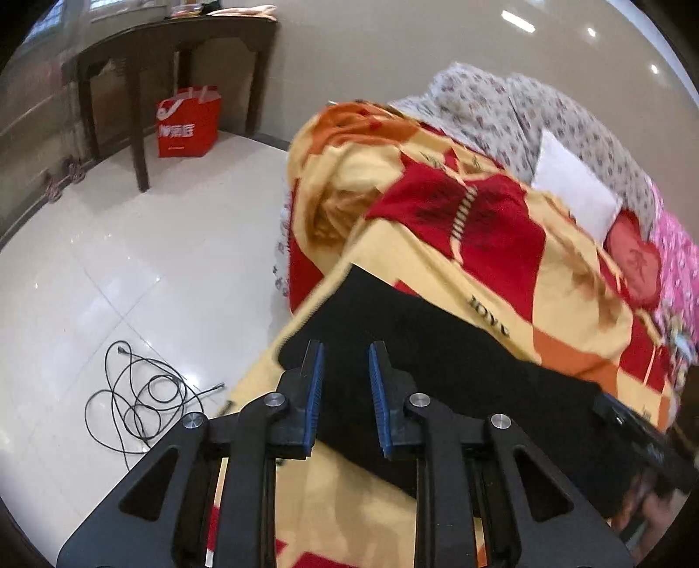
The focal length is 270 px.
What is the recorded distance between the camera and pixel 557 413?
177 mm

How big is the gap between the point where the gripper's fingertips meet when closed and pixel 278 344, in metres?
0.075

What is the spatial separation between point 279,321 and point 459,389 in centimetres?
65.8

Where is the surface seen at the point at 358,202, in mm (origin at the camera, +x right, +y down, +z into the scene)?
(18, -125, 393)

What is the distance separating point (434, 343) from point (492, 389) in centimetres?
6.4

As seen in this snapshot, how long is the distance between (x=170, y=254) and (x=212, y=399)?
1.756 ft

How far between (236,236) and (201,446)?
0.966 meters

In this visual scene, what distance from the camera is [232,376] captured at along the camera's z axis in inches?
24.99

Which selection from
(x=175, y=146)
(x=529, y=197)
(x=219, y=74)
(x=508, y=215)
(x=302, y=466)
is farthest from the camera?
(x=219, y=74)

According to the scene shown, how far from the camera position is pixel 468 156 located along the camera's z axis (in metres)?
0.526

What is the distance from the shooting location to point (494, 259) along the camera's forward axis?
11.96 inches

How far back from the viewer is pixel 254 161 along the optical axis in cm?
124.3

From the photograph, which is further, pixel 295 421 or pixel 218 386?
pixel 218 386

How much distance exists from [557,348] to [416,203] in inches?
10.14

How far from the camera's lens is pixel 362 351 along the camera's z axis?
17.2cm

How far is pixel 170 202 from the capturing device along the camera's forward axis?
94.6 cm

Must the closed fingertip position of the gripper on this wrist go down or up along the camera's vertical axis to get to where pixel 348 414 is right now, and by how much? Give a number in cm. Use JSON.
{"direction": "down", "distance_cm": 4.2}

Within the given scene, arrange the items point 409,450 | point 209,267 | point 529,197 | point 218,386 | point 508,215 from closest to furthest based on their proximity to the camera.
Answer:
1. point 409,450
2. point 508,215
3. point 529,197
4. point 218,386
5. point 209,267

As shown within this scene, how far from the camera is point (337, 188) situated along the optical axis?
404 mm

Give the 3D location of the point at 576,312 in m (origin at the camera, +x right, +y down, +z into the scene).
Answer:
(0.326, 0.037, 0.275)

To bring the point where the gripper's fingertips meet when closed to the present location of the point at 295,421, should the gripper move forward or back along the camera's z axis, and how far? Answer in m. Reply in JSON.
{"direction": "back", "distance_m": 0.059}

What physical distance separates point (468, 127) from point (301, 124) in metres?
0.977

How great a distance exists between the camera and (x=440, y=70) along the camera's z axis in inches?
32.96

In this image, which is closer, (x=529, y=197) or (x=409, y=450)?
(x=409, y=450)

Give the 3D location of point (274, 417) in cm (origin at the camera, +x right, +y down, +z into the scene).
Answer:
(-2.1, 3.9, 7.0)

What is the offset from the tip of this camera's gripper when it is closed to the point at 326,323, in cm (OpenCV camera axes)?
(-1.3, -0.9, 5.1)

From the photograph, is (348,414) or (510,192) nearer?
(348,414)
